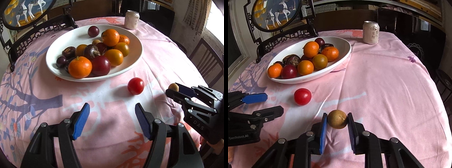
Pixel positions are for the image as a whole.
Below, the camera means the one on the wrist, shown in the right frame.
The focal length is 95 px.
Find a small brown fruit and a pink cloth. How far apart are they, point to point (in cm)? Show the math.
Small brown fruit: at (337, 119), depth ≈ 10.9 cm
Pink cloth: at (385, 83), depth ≈ 17.7 cm
Gap in the image plane ≈ 11.0 cm
Depth gap = 17.7 - 10.9 = 6.8 cm
Straight-line distance = √(gap in the image plane² + depth gap²) = √(11.0² + 6.8²) = 12.9 cm
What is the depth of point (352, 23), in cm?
85.6
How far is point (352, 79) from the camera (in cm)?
19.5
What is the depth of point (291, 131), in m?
0.132
